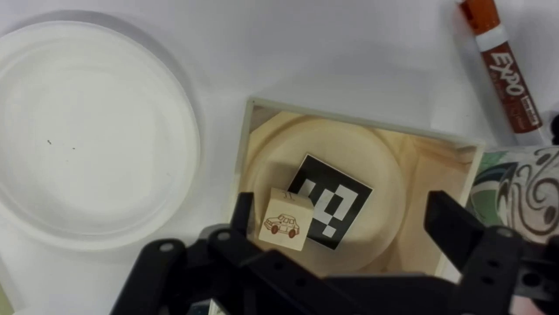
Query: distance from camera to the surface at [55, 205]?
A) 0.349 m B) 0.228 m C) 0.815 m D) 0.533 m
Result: B
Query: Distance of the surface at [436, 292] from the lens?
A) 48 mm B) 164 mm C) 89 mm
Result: C
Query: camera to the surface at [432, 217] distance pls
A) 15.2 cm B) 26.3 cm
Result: A
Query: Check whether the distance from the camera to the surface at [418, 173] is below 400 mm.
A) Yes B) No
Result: A
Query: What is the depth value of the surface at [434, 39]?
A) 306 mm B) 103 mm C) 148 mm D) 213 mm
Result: D
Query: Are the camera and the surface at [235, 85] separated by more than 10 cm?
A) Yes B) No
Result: A
